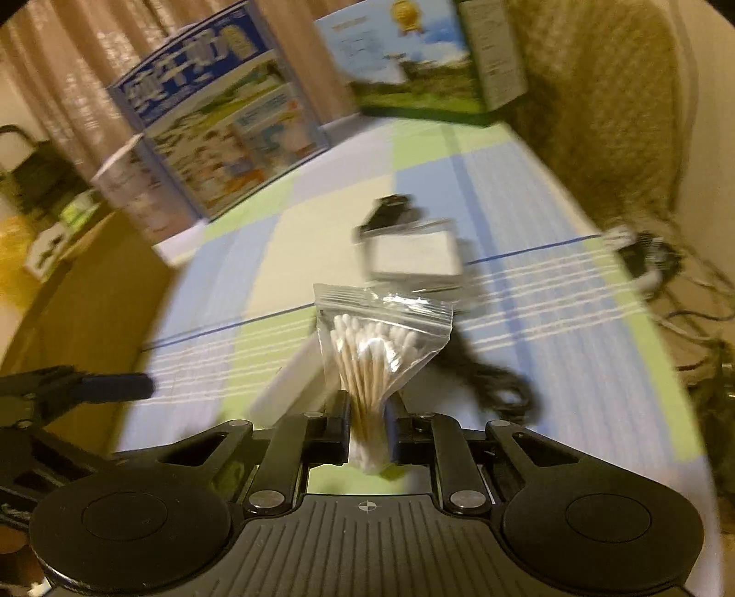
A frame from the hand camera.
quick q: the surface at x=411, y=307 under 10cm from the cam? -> no
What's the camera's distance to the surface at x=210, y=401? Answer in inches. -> ~10in
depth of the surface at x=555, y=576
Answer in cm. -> ~3cm
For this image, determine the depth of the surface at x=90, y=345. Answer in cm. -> ~28cm
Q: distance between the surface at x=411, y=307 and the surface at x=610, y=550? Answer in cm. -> ~12cm
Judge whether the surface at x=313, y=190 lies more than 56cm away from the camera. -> no
